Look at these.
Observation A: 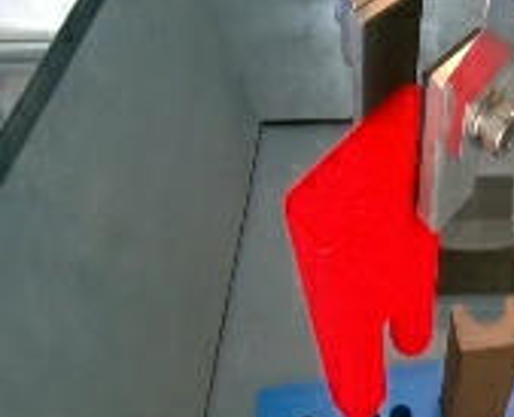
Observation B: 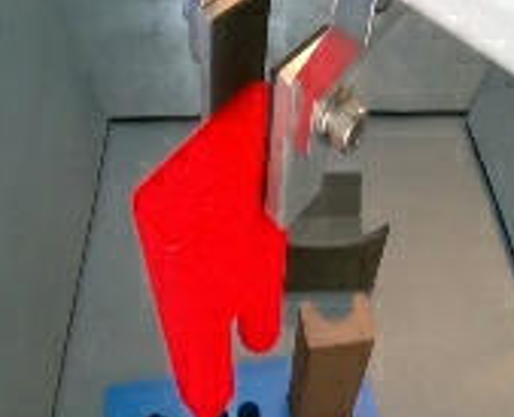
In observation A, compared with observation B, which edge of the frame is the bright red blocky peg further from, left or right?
left
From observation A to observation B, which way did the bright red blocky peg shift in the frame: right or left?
left
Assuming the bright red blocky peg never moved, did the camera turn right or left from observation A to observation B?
right
